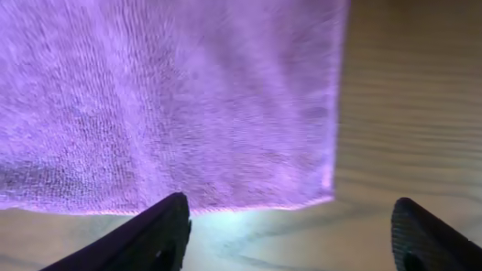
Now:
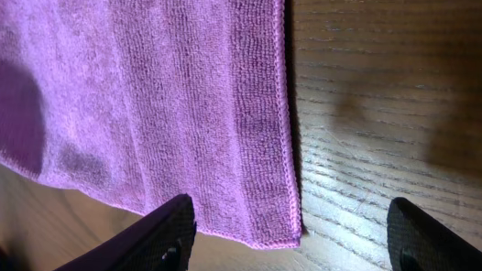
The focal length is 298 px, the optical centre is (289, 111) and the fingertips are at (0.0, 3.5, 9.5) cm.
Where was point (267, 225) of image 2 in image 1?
[306, 189]
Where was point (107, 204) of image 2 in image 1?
[77, 214]
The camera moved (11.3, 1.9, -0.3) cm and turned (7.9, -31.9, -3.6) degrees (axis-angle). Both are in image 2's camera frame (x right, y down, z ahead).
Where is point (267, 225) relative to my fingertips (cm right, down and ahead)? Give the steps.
Match in image 1: (306, 189)
Lens distortion: small
Corrected for the turn = (306, 189) rotated by (-7.9, 31.9, 3.6) degrees = (497, 267)
Parallax in x = 497 - 267 = 230 px
Pixels from centre = 497 - 289 = 208 px
Depth = (focal length * move right - pixels from centre * move ahead) / parallax = (298 * 11.3 - 208 * (-0.3)) / 230 = (3367.4 - (-62.4)) / 230 = 3429.8 / 230 = 14.9 cm
Right of the camera = (x - centre x) * depth / focal length = (267 - 289) * 14.9 / 298 = -1.1 cm
Down from the camera = (y - centre y) * depth / focal length = (225 - 111) * 14.9 / 298 = 5.7 cm
Offset = (right, down, depth) - fingertips = (-1.1, 5.7, 14.9) - (0.0, 3.5, 9.5) = (-1.1, 2.2, 5.4) cm
Would closing now pinch that exact spot? no
